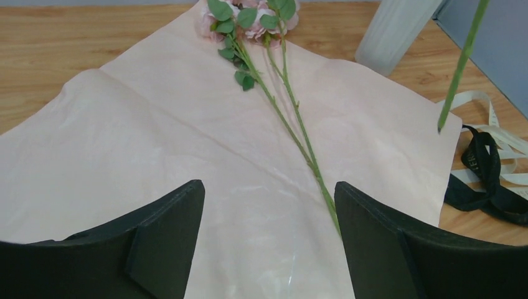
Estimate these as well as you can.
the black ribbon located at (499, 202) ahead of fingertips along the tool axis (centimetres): 12
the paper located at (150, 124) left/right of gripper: left
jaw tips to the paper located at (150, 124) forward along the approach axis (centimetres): 19
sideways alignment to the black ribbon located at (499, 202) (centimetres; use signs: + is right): 34
